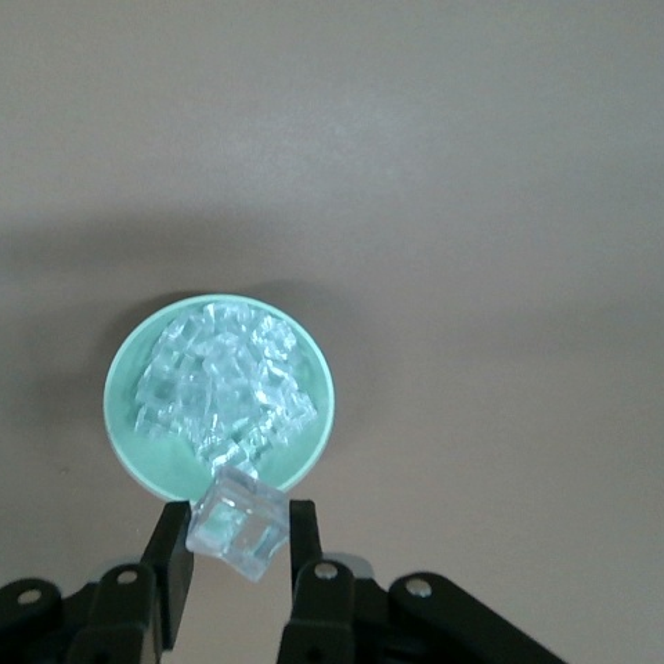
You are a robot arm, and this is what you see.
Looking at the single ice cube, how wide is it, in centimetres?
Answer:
3.0
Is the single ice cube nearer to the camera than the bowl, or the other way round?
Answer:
single ice cube
